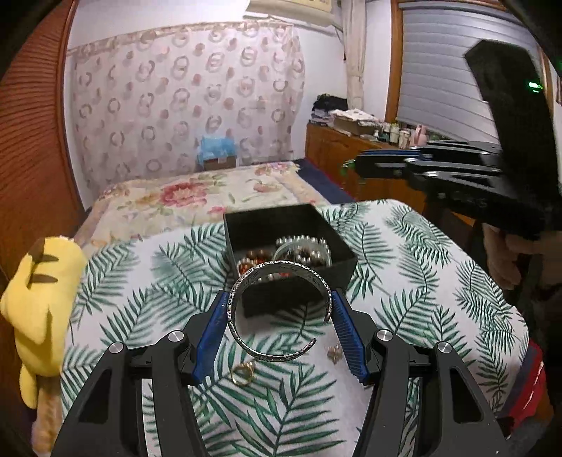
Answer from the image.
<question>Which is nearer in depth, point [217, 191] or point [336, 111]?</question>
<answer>point [217, 191]</answer>
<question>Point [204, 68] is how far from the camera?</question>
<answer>139.7 cm</answer>
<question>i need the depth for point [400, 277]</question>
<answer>27.9 cm</answer>
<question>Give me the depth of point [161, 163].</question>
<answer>173.3 cm</answer>
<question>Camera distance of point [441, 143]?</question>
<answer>13.4 cm</answer>
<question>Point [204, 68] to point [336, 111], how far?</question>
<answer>127.6 cm</answer>
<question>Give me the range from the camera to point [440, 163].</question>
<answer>10.2 cm</answer>
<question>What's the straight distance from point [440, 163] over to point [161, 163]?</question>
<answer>215.3 cm</answer>
